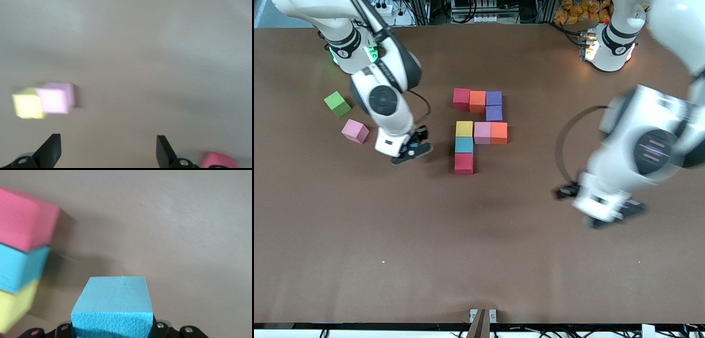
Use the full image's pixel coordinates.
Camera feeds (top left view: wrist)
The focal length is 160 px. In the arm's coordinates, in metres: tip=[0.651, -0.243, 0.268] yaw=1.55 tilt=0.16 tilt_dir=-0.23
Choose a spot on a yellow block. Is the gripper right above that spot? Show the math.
Yellow block: pixel (27, 106)
Going straight down, the gripper lands at: (118, 80)
Error right in the image ≈ -0.221 m
Error up in the image ≈ -0.048 m
Image right, in the arm's axes = (cos(yaw), sin(yaw)) = (cos(1.55), sin(1.55)) = (0.021, 1.000)
Image up, in the arm's axes = (-sin(yaw), cos(yaw)) = (-1.000, 0.021)
Move = error right × image right + error up × image up = -0.221 × (0.021, 1.000) + (-0.048) × (-1.000, 0.021) = (0.043, -0.222) m
Target = tip + move = (0.651, -0.243) + (0.043, -0.222) = (0.694, -0.465) m
Distance to move = √(0.043² + (-0.222)²) = 0.226 m
Lined up (within 0.02 m)? 0.226 ≥ 0.02, so no
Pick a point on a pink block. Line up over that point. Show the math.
Pink block: pixel (57, 98)
Going straight down, the gripper lands at: (118, 80)
Error right in the image ≈ -0.144 m
Error up in the image ≈ -0.029 m
Image right, in the arm's axes = (cos(yaw), sin(yaw)) = (cos(1.55), sin(1.55)) = (0.021, 1.000)
Image up, in the arm's axes = (-sin(yaw), cos(yaw)) = (-1.000, 0.021)
Move = error right × image right + error up × image up = -0.144 × (0.021, 1.000) + (-0.029) × (-1.000, 0.021) = (0.026, -0.145) m
Target = tip + move = (0.651, -0.243) + (0.026, -0.145) = (0.677, -0.388) m
Distance to move = √(0.026² + (-0.145)²) = 0.147 m
Lined up to begin with (within 0.02 m)? 0.147 ≥ 0.02, so no
